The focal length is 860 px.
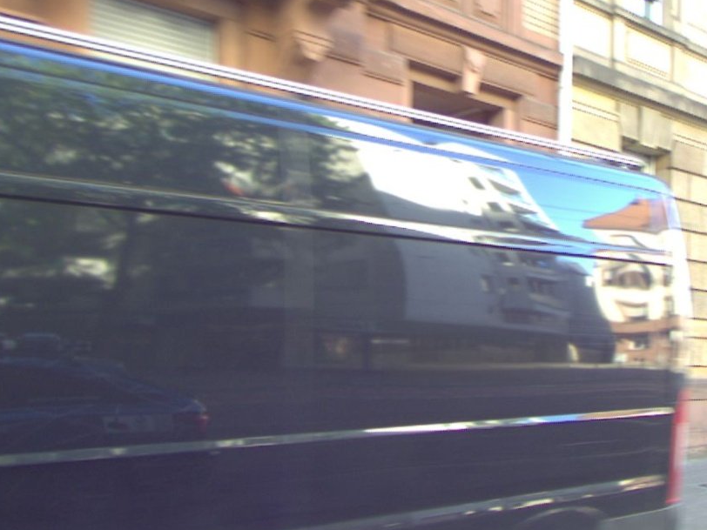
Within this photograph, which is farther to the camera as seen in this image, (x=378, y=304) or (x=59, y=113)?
(x=378, y=304)

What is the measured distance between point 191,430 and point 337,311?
66cm

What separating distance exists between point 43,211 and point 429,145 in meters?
1.41

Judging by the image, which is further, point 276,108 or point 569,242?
point 569,242

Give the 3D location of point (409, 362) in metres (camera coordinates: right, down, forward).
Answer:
(0.21, 0.35, 3.14)

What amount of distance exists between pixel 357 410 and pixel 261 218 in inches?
28.0

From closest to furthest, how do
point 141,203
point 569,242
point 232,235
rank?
point 141,203 < point 232,235 < point 569,242

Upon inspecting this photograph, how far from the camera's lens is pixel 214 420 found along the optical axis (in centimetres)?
263

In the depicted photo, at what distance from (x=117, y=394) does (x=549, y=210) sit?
2009 millimetres

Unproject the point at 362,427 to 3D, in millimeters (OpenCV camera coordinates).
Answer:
(34, 552, 3006)

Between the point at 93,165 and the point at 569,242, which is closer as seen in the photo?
the point at 93,165

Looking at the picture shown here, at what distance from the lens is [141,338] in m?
2.55

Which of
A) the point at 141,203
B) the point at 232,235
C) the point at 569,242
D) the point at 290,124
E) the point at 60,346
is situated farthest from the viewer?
the point at 569,242

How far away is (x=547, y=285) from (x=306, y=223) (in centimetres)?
117

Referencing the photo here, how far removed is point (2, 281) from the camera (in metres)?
2.34

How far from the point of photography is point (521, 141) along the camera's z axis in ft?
12.2

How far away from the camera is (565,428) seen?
11.7 ft

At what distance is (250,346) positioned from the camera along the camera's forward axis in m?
2.73

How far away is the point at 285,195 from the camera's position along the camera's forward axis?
9.50ft

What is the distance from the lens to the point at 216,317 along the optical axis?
2.70 meters

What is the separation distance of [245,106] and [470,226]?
1.02 m

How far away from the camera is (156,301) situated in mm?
2591

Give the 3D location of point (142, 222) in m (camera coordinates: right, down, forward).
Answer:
(-0.62, -0.11, 2.59)
